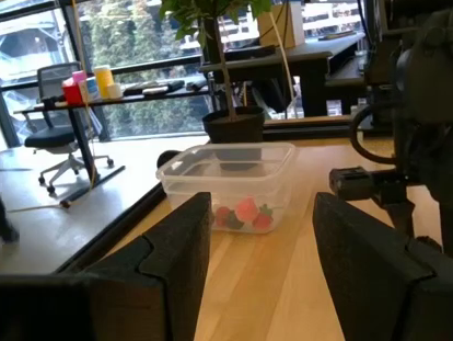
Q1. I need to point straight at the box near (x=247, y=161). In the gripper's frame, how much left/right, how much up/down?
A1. Shift 1.1cm right and 14.9cm down.

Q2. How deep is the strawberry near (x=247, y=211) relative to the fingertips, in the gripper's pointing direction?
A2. Close to 28.9cm.

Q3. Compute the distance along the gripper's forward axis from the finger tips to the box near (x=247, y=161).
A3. 40.2cm forward.

